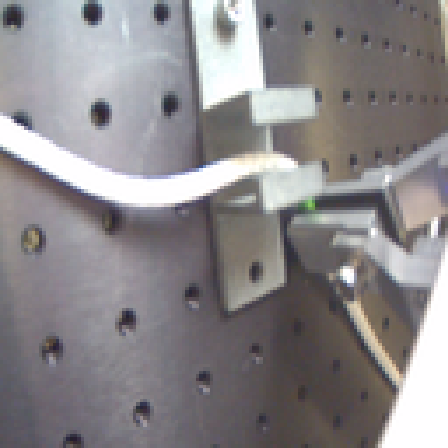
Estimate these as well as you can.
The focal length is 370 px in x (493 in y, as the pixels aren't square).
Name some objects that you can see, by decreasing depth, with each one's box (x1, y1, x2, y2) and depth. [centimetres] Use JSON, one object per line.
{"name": "white cable", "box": [343, 301, 402, 388], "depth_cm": 18.7}
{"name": "metal bracket", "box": [189, 0, 322, 312], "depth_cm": 10.8}
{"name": "white cable", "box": [0, 116, 298, 206], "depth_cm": 10.1}

